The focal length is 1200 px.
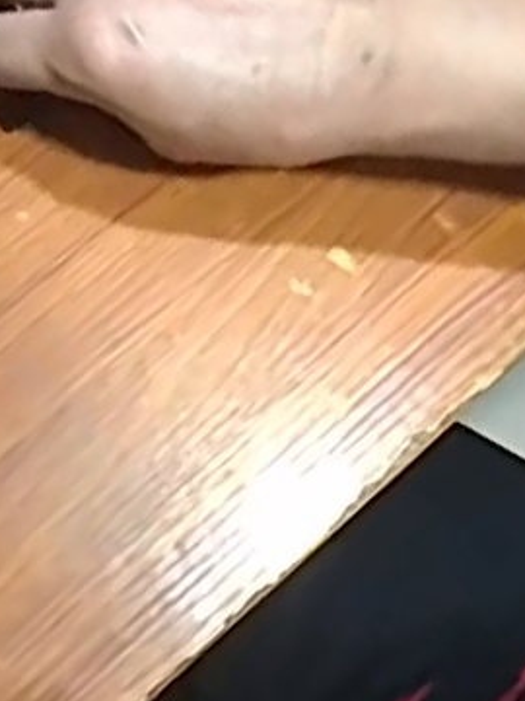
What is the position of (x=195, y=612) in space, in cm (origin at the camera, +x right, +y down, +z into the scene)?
(-2.1, 8.0, 37.1)

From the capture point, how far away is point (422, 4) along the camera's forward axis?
0.34m

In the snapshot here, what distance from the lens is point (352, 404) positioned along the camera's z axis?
39.7 centimetres

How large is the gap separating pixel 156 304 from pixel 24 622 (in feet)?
0.36

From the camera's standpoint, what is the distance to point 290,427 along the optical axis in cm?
39.2

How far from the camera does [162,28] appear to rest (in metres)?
0.34

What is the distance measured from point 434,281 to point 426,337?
0.064ft

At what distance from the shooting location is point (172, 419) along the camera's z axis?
387mm

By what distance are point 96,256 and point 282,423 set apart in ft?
0.28

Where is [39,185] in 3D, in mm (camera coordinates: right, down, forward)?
(-76, -56, 403)

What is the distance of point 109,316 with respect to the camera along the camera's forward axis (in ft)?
1.30

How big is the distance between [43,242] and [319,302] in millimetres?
95

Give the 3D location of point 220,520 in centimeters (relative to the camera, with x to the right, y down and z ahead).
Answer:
(-1.3, 5.3, 37.9)

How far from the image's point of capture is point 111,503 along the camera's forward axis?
378 millimetres

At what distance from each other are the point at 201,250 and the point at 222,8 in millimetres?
90

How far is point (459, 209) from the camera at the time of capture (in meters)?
0.42

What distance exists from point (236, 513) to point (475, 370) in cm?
9.3

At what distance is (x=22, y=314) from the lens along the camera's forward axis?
1.297ft
